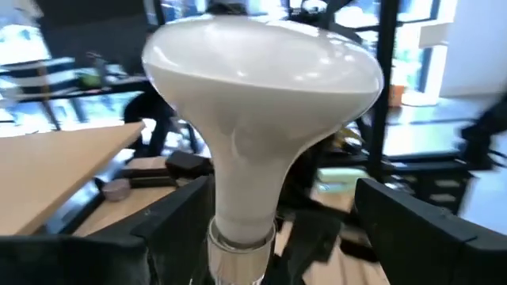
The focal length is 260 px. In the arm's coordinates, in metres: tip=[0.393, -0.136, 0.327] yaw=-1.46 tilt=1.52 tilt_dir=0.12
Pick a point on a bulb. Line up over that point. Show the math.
Bulb: at (266, 82)
Where the gripper would land: (279, 189)
Offset right in the picture ≈ -0.002 m
Offset up in the picture ≈ -0.004 m
Picture right, in the arm's axes = (cos(yaw), sin(yaw)) = (cos(-1.46), sin(-1.46)) = (0.111, -0.994)
Picture up, in the arm's axes = (-sin(yaw), cos(yaw)) = (0.994, 0.111)
Move = offset right × picture right + offset up × picture up = -0.002 × (0.111, -0.994) + (-0.004) × (0.994, 0.111) = (-0.004, 0.002) m
Goal = tip + move = (0.393, -0.136) + (-0.004, 0.002) = (0.389, -0.134) m
Distance to move = √((-0.004)² + 0.002²) = 0.004 m
Lined up to begin with (within 0.02 m)? 0.004 < 0.02, so yes
